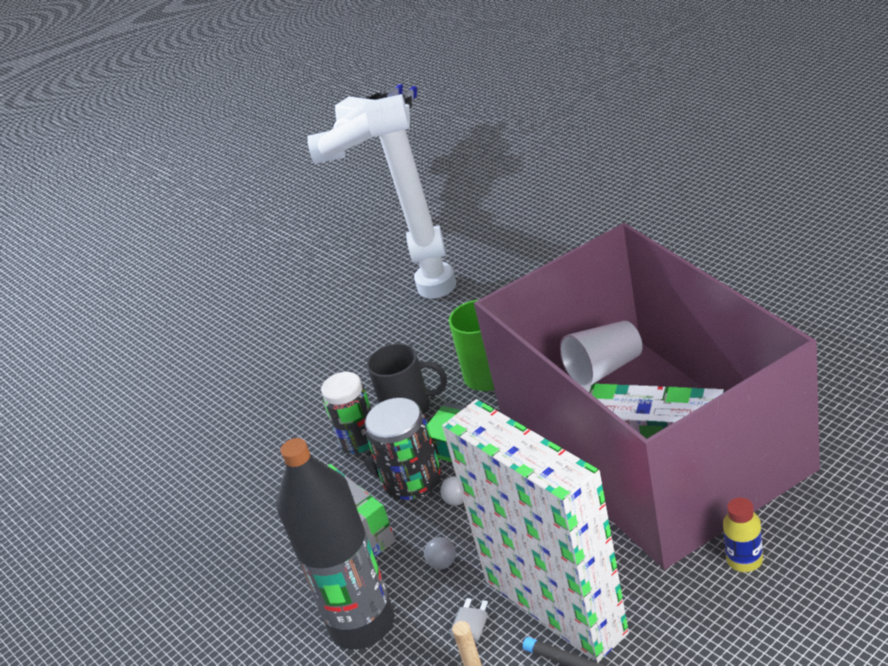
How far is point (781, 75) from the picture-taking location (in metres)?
2.431

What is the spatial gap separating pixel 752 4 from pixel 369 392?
1401 millimetres

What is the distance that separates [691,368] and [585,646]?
50.0cm

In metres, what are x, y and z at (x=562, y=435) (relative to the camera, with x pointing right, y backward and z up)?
(0.157, -1.609, -0.137)

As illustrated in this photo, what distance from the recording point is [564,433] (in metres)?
1.596

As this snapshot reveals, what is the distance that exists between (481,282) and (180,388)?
53.9cm

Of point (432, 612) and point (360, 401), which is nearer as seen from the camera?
point (432, 612)

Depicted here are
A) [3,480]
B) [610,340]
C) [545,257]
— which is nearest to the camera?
[610,340]

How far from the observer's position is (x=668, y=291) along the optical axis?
5.630ft

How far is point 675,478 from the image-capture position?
56.81 inches

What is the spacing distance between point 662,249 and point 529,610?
1.736 feet

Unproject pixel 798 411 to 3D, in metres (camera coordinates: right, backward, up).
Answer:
(0.442, -1.509, -0.098)

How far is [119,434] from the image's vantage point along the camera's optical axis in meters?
1.961

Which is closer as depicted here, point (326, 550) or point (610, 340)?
point (326, 550)

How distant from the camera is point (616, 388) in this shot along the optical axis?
1685 mm

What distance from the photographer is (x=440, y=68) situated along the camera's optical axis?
9.132ft

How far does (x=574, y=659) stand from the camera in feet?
4.664

